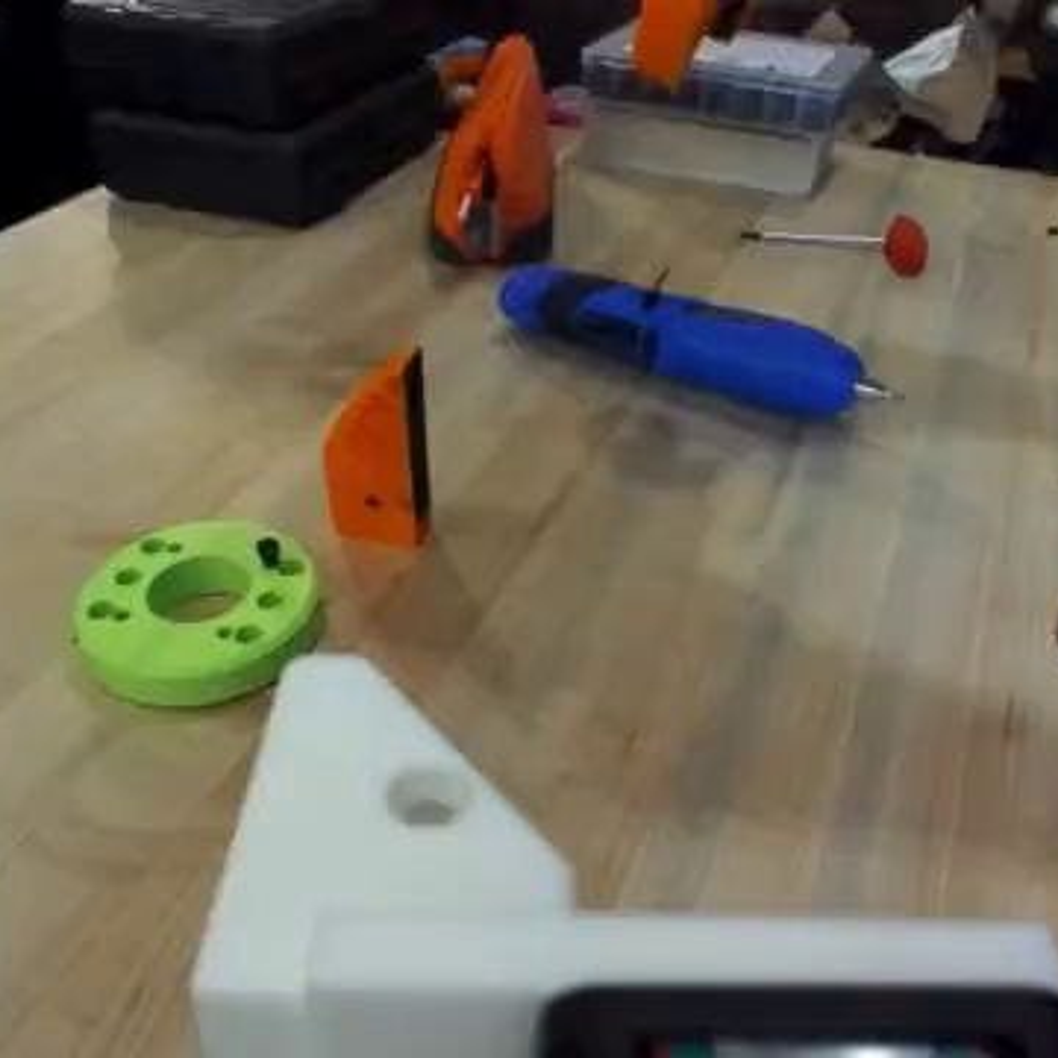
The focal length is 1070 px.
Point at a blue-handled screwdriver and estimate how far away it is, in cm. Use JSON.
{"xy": [742, 354], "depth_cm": 53.7}
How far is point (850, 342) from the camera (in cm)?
62.6
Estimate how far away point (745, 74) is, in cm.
76.6
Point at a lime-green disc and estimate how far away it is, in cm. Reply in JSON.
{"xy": [201, 603], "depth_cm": 42.2}
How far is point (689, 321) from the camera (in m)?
0.552
